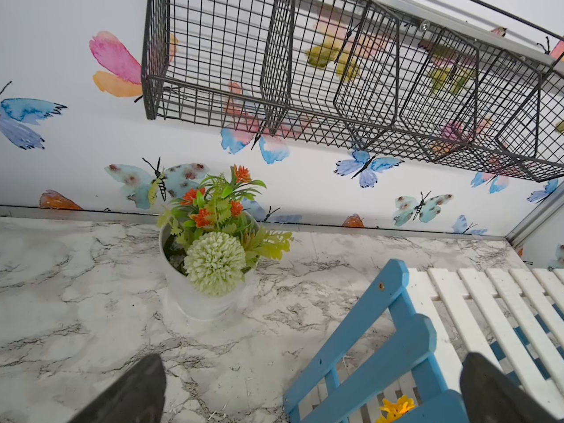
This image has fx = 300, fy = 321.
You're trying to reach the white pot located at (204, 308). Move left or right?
Relative to my fingers, the white pot is on my left.

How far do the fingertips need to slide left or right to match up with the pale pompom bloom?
For the fingers to line up with the pale pompom bloom, the hand should shift 95 mm left.

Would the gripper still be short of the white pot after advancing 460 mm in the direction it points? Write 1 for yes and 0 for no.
0

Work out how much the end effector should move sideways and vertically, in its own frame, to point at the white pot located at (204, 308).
To center the white pot located at (204, 308) on the tool axis, the gripper moves 134 mm left and 210 mm down.

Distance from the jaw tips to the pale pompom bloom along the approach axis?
The remaining forward travel before the fingers are even with the pale pompom bloom is 190 mm.

